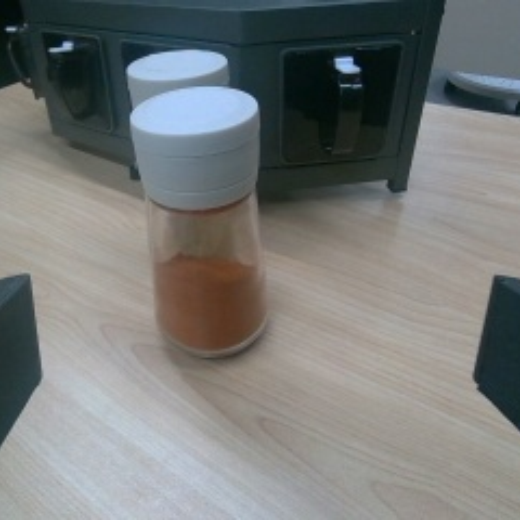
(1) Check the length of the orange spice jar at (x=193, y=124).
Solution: around 15.2 cm
